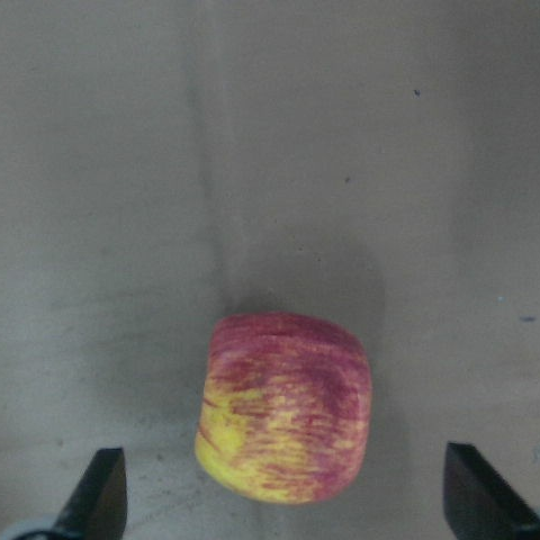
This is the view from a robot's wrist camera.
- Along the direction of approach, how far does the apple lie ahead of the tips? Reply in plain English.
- Around 2 cm to go.
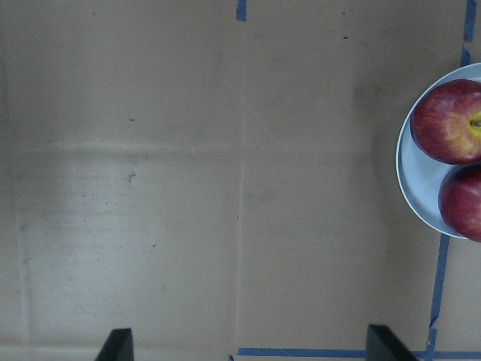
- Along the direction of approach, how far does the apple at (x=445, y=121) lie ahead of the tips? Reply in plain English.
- Around 19 cm to go.
